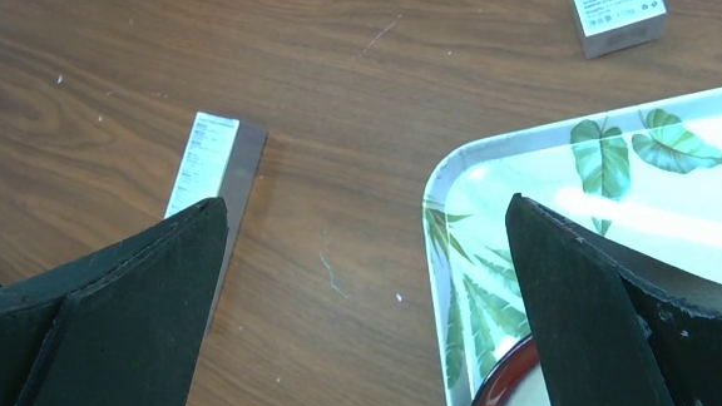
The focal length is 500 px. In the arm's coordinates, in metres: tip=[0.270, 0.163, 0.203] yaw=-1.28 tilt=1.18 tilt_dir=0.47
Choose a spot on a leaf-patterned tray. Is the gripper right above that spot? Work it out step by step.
Leaf-patterned tray: pixel (662, 176)
Spot straight below the gripper: (483, 245)
Gap right in the picture ≈ 0.105 m
Gap up in the picture ≈ 0.036 m
Picture right, in the arm's axes = (cos(yaw), sin(yaw)) = (cos(-1.28), sin(-1.28)) = (0.287, -0.958)
Picture up, in the arm's axes = (-sin(yaw), cos(yaw)) = (0.958, 0.287)
Move = gap right × picture right + gap up × picture up = 0.105 × (0.287, -0.958) + 0.036 × (0.958, 0.287) = (0.065, -0.090) m
Target = tip + move = (0.270, 0.163) + (0.065, -0.090) = (0.335, 0.073) m
Length of the move = √(0.065² + (-0.090)²) = 0.111 m
Lined up (within 0.02 m)? 0.111 ≥ 0.02, so no
